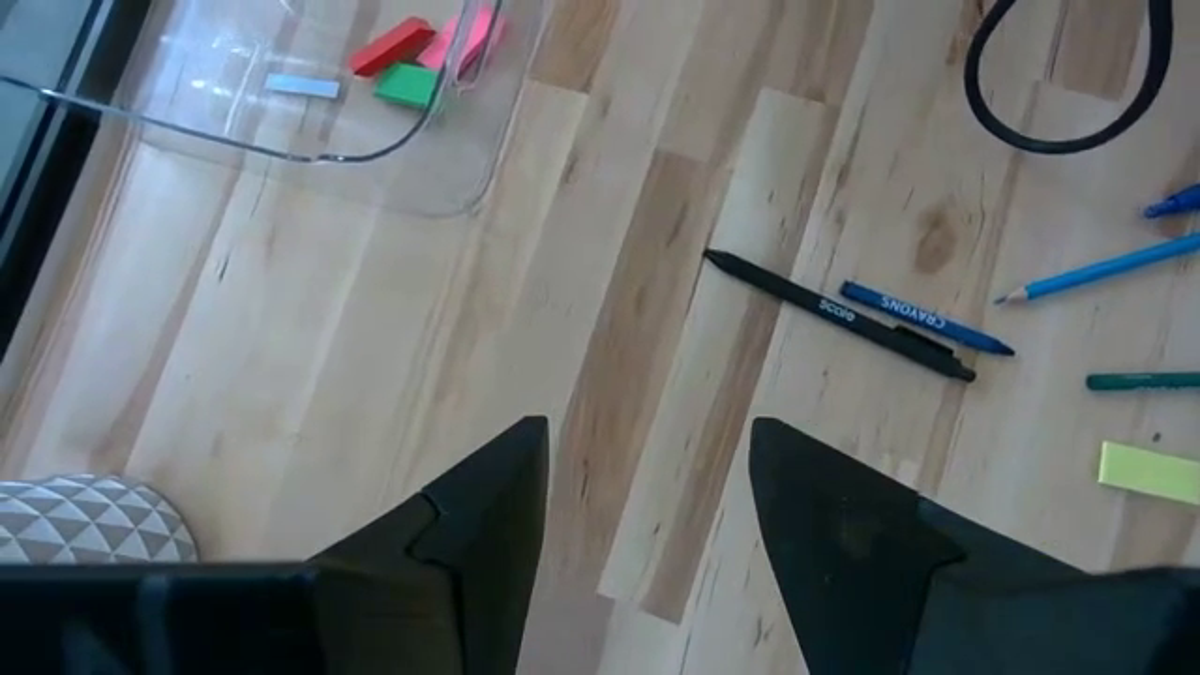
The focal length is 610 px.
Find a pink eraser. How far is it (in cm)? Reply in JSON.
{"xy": [432, 59], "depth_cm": 33.3}
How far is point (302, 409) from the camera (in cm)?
32.4
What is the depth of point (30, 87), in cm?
34.7
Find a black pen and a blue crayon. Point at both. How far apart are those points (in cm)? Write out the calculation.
Black pen: at (893, 338), depth ~ 29.7 cm
Blue crayon: at (859, 293), depth ~ 30.1 cm
Difference across the image ~ 2.7 cm
Depth difference = 30.1 - 29.7 = 0.4 cm
Straight-line distance = sqrt(difference across the image**2 + depth difference**2) = sqrt(2.7**2 + 0.4**2) = 2.7 cm
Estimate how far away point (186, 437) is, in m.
0.328
